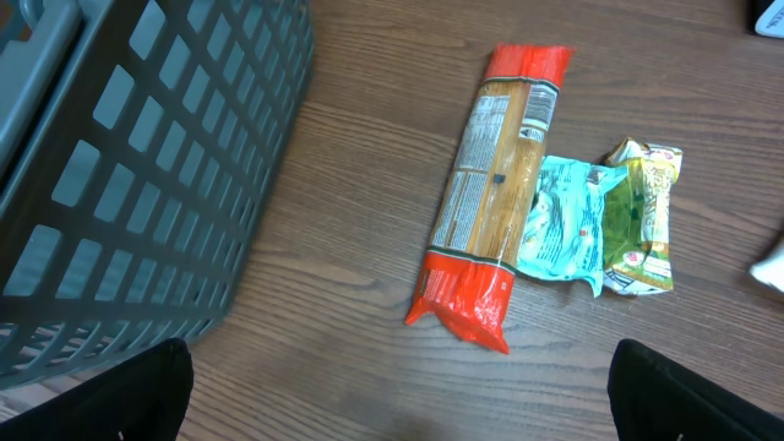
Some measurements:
From the camera's view, the hand is located, with respect to the long orange-red package, on the left.
The correct sideways move for the gripper to line up with the green packet located at (638, 271) is to the right.
For the teal packet located at (561, 243) to line up with the gripper, a person would need to move it in this view to the left.
